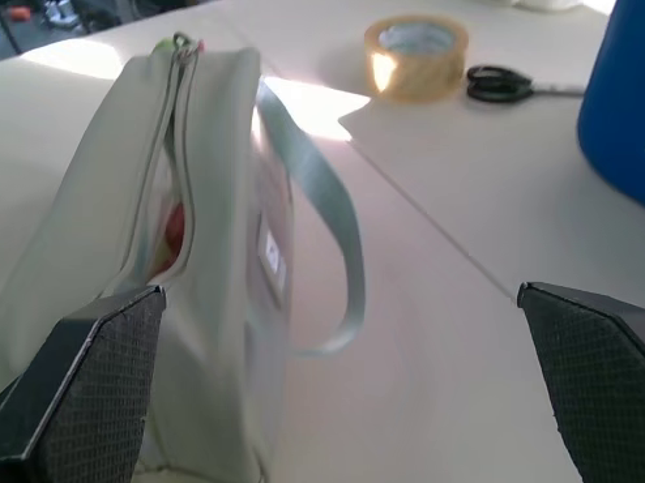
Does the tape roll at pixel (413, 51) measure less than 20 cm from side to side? Yes
